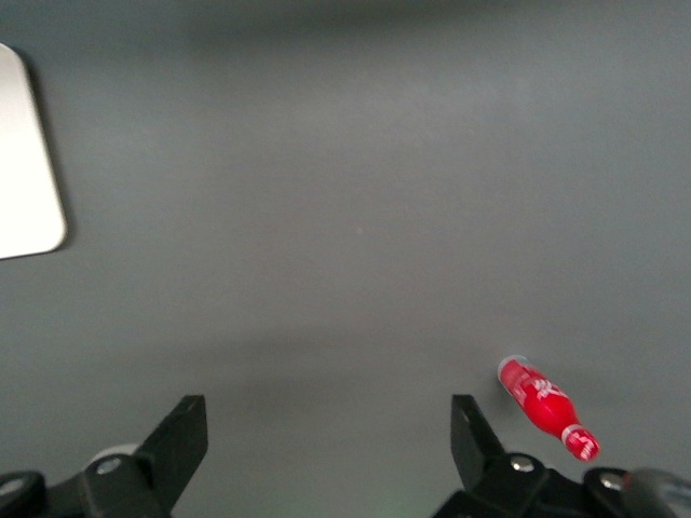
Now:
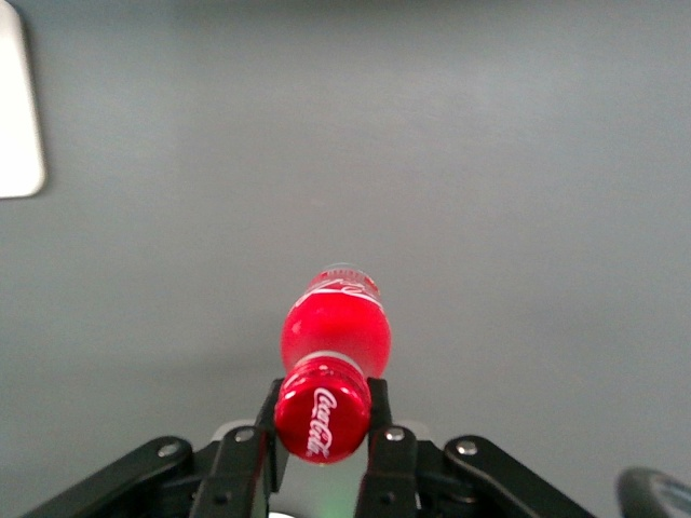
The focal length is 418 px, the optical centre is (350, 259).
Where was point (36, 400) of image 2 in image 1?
[79, 459]
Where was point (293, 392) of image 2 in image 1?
moved
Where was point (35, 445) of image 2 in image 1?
hidden
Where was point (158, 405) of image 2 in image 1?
hidden
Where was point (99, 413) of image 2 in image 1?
hidden
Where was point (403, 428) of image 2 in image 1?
on the gripper
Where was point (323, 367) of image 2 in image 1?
moved
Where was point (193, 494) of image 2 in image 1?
on the gripper
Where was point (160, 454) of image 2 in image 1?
on the gripper
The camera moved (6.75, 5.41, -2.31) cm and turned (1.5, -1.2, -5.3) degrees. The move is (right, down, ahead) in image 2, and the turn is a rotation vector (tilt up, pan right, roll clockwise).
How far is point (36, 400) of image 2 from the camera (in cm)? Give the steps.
Match in image 1: (79, 459)
Lens distortion: small
With the camera's turn undone = (79, 459) rotated by (-1.5, 1.2, 5.3) degrees = (70, 444)
Parallax in y = 444 − 400 = 44 px
Pixels from centre = 444 − 259 = 185 px
Depth = (focal length × move down − pixels from centre × move ahead) / parallax = (418 × 5.41 − 185 × (-2.31)) / 44 = (2261.38 − (-427.35)) / 44 = 2688.73 / 44 = 61.1 cm
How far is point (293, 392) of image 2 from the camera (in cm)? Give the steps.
Match in image 1: it moved, so can't triangulate
Depth ≈ 11.8 cm
